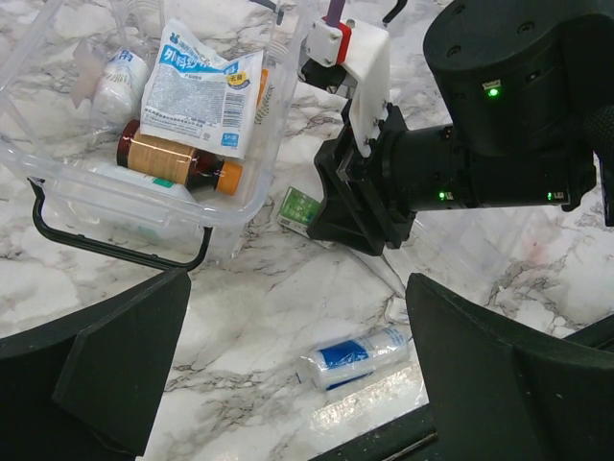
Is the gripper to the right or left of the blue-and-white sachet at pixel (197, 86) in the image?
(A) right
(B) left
(A)
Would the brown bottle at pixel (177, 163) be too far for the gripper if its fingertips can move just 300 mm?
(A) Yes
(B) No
(B)
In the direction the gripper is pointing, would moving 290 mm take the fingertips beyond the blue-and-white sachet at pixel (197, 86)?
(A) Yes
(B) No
(A)
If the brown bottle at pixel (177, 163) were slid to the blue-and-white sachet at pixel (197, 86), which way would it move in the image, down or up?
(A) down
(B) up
(B)
